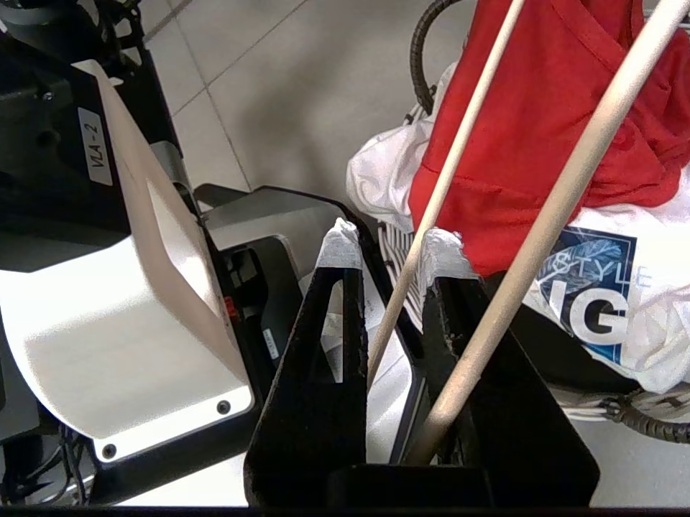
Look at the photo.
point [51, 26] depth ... 46.3 cm.
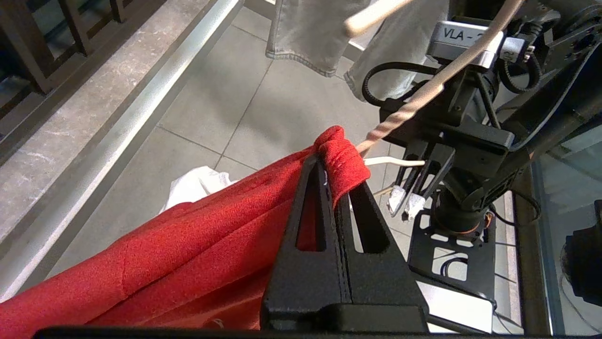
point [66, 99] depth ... 79.4 cm.
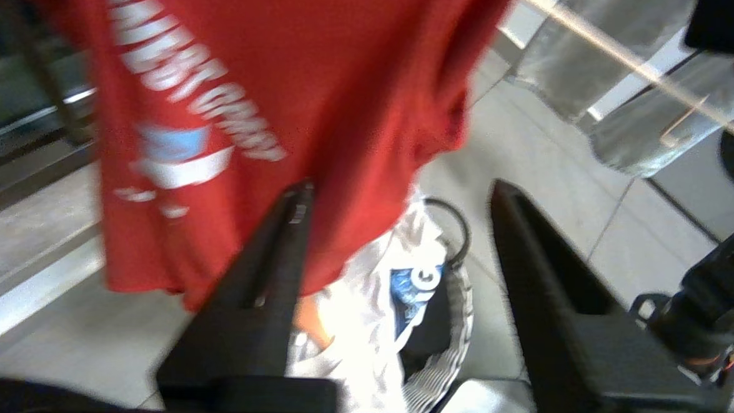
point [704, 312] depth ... 53.8 cm.
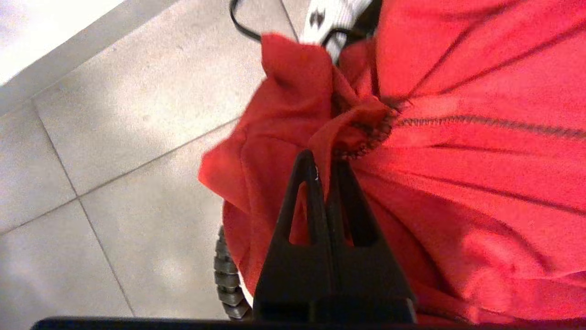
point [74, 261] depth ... 71.1 cm.
